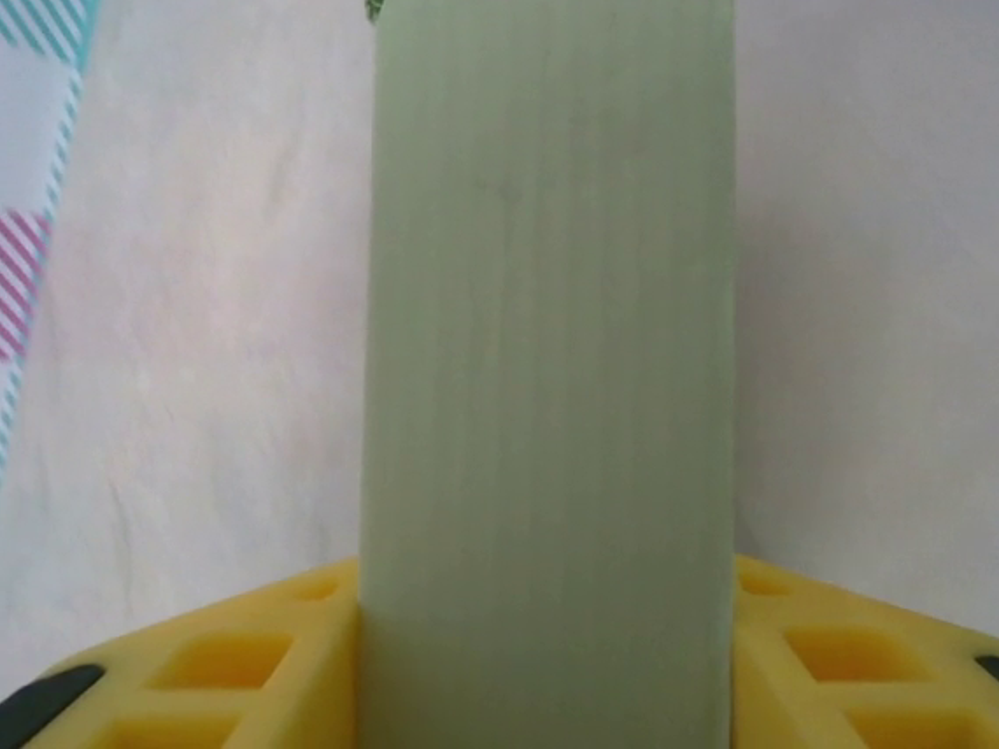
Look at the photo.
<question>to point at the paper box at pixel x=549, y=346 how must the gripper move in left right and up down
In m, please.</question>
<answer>Translate 0.001 metres right and 0.039 metres up.</answer>
